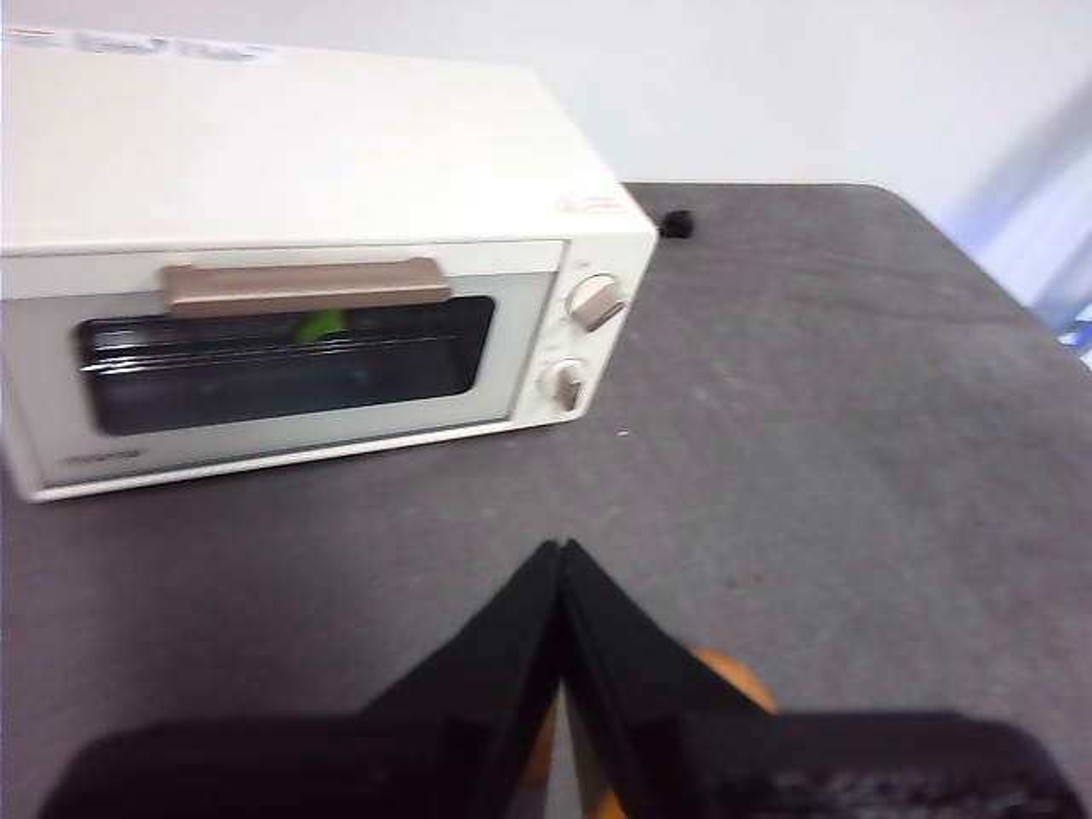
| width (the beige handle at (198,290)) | 2 centimetres |
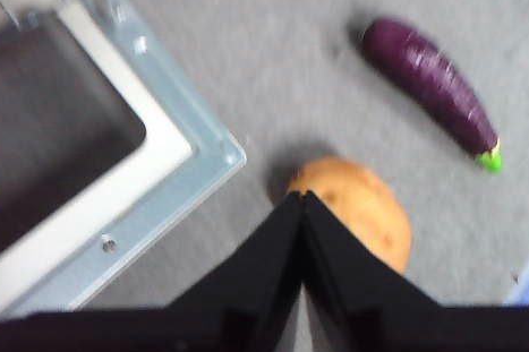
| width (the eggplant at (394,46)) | 4 centimetres |
